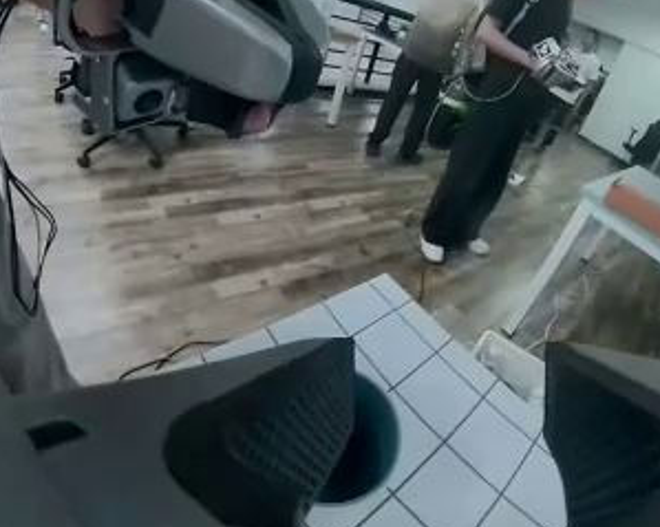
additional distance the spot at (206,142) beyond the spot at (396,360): 1.65m.
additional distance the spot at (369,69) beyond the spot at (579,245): 1.25m.
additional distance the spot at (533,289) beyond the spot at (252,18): 1.12m.
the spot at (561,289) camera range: 1.67m.
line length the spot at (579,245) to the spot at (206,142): 2.73m.
